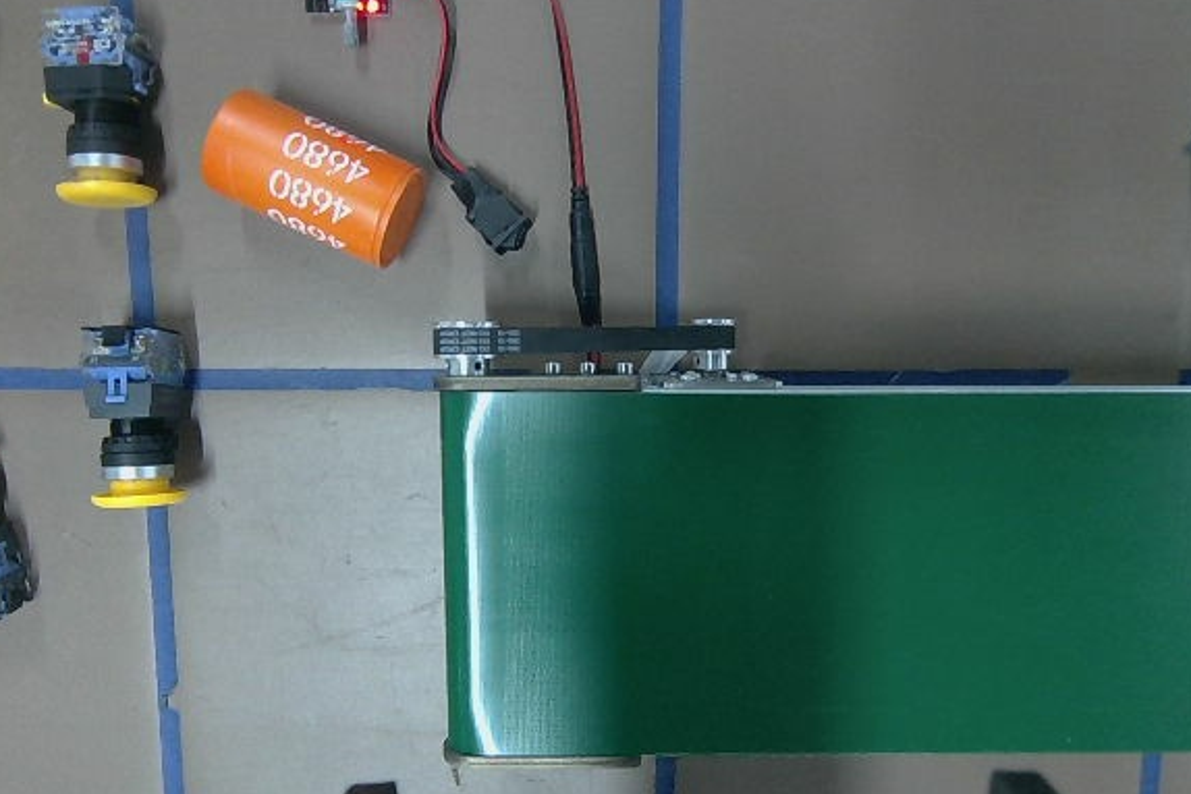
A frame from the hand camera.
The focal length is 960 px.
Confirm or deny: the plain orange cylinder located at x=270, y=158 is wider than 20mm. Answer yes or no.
Yes
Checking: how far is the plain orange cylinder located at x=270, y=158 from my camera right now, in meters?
0.386m
